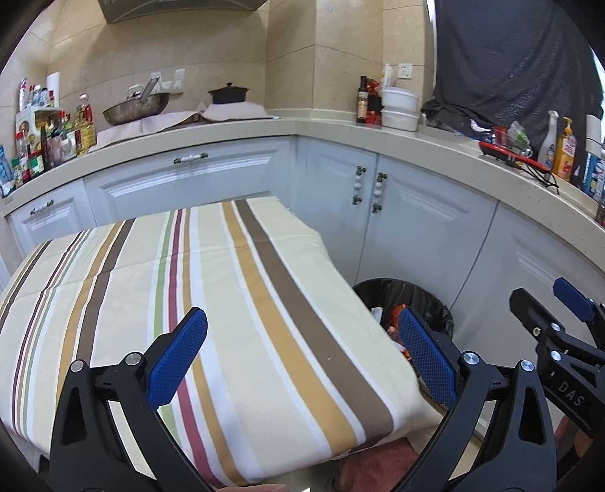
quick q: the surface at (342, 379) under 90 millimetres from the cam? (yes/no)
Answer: No.
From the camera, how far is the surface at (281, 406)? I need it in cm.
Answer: 16.4 centimetres.
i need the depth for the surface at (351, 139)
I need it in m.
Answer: 0.609 metres.
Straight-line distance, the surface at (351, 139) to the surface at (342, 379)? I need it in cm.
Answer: 60.4 centimetres.
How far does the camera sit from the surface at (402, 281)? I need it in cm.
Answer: 57.1 centimetres.
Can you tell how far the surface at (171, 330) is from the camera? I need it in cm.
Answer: 22.0 centimetres.
